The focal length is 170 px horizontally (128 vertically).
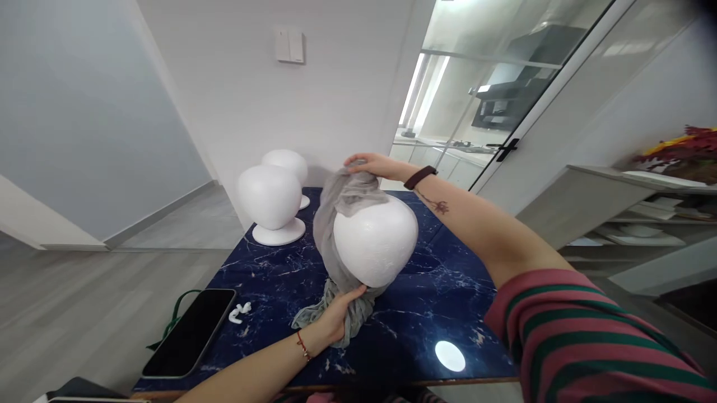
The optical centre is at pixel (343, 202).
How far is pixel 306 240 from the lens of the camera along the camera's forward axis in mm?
546

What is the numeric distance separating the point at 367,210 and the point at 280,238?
352mm

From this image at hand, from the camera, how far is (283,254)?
0.491 m

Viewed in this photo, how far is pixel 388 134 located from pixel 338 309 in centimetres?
78.0

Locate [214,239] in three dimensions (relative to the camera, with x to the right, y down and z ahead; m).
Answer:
(-1.088, 0.415, 1.461)

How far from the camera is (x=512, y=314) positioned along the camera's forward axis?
0.180 meters

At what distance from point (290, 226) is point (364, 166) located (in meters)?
0.342

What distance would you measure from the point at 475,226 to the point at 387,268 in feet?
0.512

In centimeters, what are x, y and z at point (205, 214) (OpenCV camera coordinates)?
(-143.1, 16.5, 178.8)

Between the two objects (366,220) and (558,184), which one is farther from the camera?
(558,184)

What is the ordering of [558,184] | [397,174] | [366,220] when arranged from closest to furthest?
[366,220] → [397,174] → [558,184]

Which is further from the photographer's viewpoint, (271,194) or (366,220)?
(271,194)

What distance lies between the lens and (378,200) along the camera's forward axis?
11.33 inches

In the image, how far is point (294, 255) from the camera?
1.618 feet

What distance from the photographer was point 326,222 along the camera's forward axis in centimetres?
39.2

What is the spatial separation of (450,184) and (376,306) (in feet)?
1.205

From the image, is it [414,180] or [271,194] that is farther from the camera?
[271,194]

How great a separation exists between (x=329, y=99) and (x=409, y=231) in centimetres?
98.2

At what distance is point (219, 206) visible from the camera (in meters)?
1.850

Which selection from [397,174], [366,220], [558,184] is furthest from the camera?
[558,184]

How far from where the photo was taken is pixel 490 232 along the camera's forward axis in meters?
0.229

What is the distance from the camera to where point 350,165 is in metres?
0.383

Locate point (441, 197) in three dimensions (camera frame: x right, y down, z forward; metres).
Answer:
(0.152, -0.010, 0.272)
